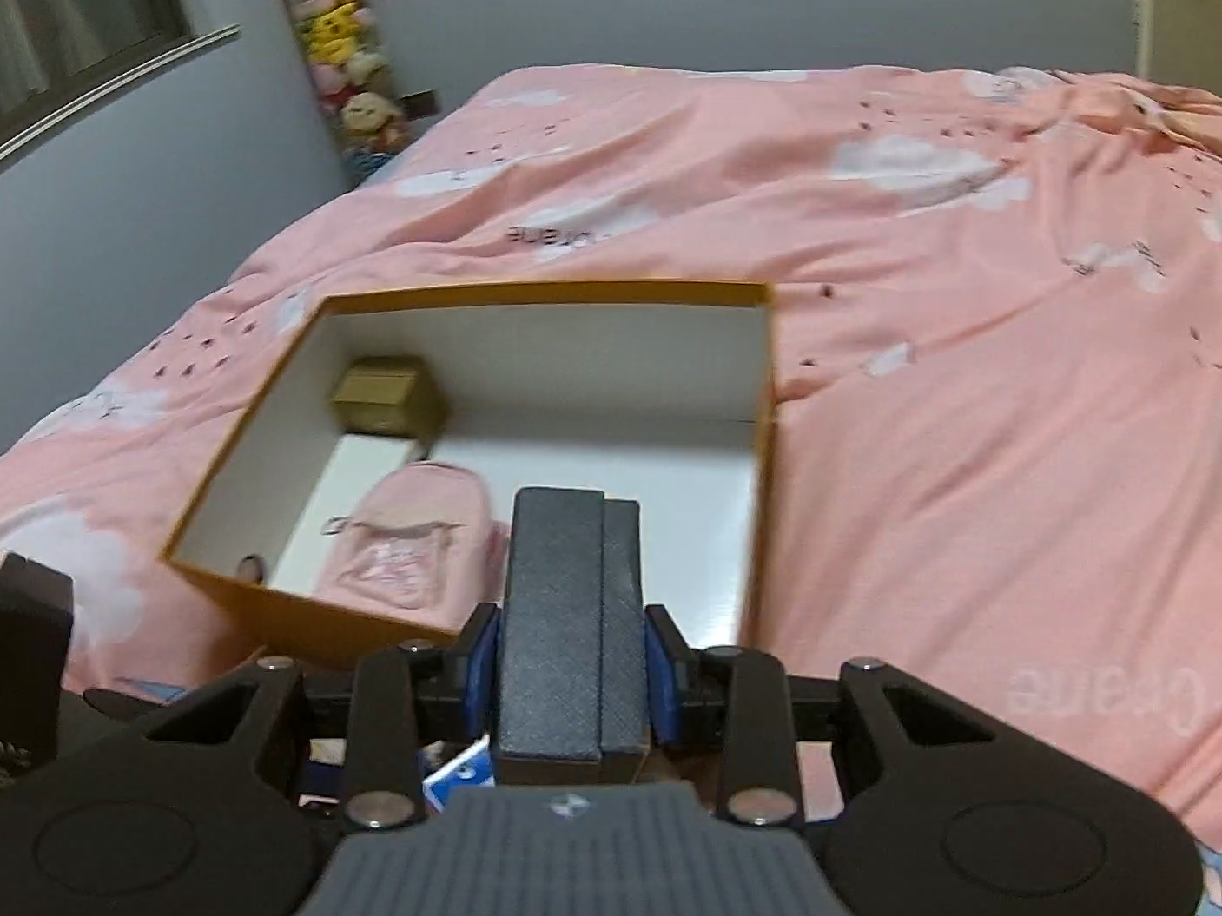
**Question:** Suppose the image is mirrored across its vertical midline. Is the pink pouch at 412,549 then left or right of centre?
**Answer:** right

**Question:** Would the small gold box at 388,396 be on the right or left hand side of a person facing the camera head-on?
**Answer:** right

